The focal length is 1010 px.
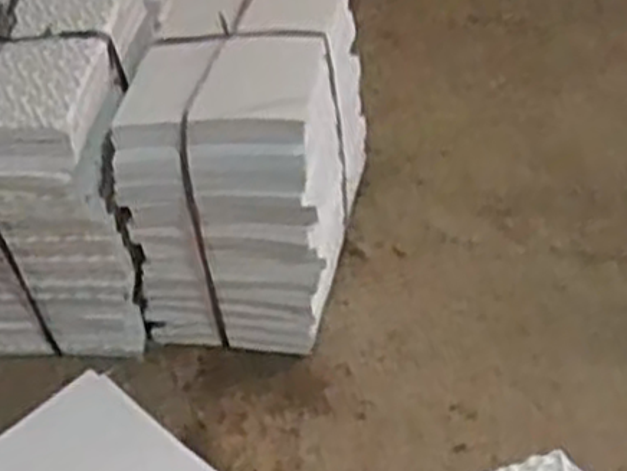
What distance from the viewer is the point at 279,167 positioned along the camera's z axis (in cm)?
75.7

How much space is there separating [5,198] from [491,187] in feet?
1.688

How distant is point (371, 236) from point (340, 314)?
11.6 centimetres

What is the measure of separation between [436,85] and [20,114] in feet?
1.964

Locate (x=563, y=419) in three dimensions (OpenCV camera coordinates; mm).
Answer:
(193, 143, 801)

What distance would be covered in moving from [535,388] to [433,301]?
0.436 ft

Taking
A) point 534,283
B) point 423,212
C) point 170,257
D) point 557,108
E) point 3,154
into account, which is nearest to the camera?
point 3,154

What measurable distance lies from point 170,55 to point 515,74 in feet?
1.738

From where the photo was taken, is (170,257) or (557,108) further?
(557,108)

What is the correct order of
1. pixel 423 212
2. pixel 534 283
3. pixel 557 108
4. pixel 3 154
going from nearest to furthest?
pixel 3 154, pixel 534 283, pixel 423 212, pixel 557 108

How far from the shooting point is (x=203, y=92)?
0.775 meters

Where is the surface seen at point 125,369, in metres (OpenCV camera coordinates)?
(-0.166, 0.118, 0.881)

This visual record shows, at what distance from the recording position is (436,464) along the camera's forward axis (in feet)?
2.545

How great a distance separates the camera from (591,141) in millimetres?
1144

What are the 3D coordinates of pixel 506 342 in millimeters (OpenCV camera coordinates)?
(163, 90, 871)

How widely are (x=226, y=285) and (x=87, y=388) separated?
0.521ft

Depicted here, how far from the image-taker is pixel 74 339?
873 millimetres

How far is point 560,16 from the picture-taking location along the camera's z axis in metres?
1.316

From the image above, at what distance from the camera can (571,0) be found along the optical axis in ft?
4.415

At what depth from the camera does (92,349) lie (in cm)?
88.4

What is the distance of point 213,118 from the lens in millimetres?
753

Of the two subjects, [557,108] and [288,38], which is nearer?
[288,38]

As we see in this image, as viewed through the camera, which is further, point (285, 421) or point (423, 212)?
point (423, 212)
